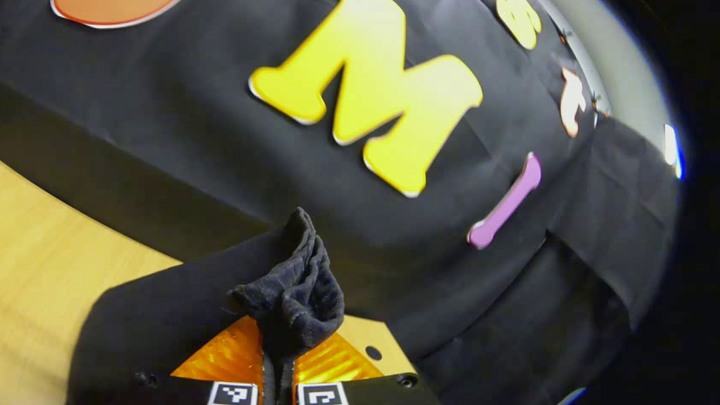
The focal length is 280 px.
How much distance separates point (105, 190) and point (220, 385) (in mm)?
367

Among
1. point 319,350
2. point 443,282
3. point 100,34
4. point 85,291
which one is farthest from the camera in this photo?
point 443,282

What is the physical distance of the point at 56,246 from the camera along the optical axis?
0.642ft

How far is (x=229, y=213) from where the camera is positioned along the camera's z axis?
34.2 centimetres

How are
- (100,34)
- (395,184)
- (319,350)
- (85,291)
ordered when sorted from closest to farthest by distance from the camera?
1. (319,350)
2. (100,34)
3. (85,291)
4. (395,184)

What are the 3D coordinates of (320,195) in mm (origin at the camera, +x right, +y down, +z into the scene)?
(-55, -12, 380)

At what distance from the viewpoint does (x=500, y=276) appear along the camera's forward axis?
801 mm

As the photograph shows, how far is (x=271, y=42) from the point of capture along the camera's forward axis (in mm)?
266

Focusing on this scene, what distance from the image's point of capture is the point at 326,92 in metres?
0.323

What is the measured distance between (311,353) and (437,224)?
477mm

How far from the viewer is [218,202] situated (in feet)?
1.070

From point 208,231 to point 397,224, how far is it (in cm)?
31.4

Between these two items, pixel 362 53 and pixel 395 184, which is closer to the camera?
pixel 362 53

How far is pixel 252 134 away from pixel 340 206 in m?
0.176

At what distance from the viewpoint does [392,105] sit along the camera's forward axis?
36.7cm

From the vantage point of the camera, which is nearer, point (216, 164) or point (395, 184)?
point (216, 164)

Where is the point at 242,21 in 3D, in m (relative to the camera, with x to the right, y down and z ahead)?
(-0.121, -0.252, 0.238)

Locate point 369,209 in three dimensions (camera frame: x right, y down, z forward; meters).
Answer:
(0.016, 0.013, 0.439)

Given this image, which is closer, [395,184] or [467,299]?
[395,184]

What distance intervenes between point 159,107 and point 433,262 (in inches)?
24.31

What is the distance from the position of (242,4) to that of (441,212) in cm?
50.5

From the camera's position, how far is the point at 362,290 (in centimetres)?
56.0

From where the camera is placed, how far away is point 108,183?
245mm
